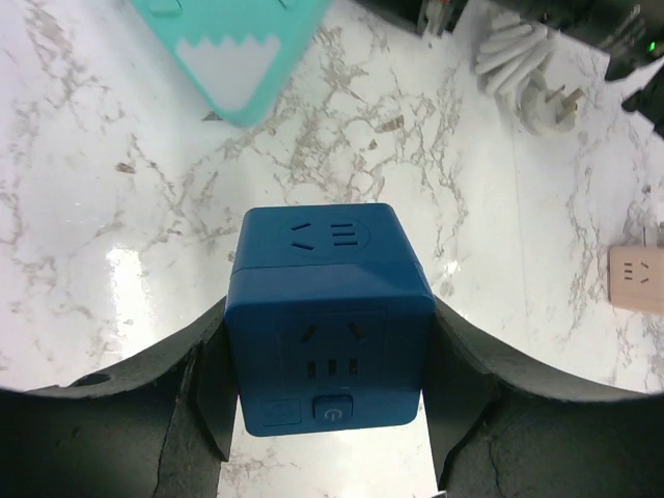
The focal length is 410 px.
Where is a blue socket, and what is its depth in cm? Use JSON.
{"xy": [331, 301], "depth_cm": 10.9}
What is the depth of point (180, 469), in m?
0.082
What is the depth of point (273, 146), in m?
0.273
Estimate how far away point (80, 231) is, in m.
0.238
